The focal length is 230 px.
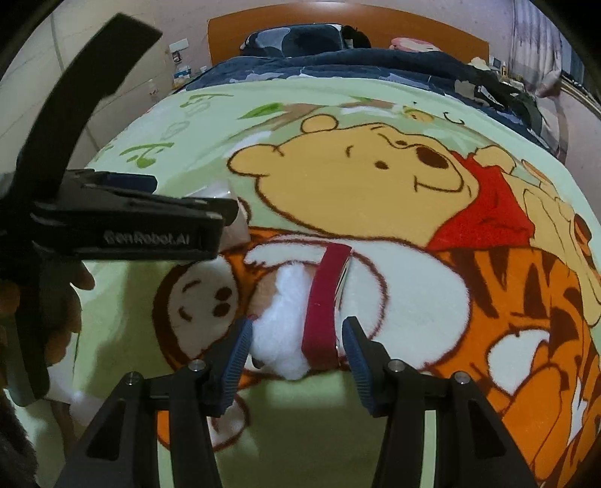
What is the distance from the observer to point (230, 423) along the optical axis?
131 mm

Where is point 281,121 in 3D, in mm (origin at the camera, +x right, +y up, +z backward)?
(-25, 246, -361)

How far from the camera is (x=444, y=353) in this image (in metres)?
0.142

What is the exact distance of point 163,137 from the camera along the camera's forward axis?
40.5 centimetres

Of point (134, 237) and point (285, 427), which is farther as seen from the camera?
point (285, 427)

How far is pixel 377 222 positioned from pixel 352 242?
0.120 ft

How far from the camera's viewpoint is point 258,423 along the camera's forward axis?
13.1cm

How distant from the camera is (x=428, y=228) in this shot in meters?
0.204

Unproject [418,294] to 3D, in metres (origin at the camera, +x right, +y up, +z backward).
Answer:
(0.102, -0.029, -0.171)

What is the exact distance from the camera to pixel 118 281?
20.6cm

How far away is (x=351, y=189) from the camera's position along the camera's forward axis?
244 millimetres

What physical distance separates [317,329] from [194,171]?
29.1 cm

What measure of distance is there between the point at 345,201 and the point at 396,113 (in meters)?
0.302

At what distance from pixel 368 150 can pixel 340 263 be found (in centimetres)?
20.3

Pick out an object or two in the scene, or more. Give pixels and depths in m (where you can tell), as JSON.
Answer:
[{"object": "blanket", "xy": [375, 187], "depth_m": 0.243}, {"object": "dark red flat case", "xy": [325, 302], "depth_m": 0.151}, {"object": "orange headboard", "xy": [338, 18]}]

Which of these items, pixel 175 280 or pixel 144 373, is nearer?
pixel 144 373

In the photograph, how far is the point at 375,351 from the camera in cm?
9.0
